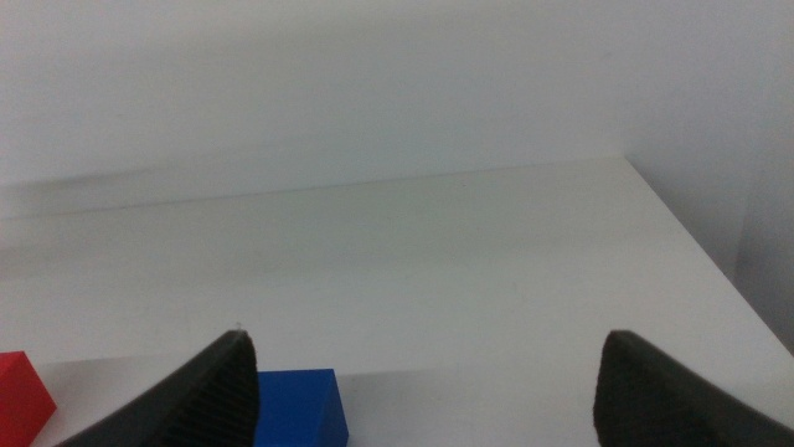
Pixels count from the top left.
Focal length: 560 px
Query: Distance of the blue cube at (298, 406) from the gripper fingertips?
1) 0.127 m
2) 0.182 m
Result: 2
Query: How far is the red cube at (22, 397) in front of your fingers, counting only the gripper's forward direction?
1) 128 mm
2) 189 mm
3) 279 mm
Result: 2
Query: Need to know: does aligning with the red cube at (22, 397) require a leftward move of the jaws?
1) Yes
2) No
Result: 1
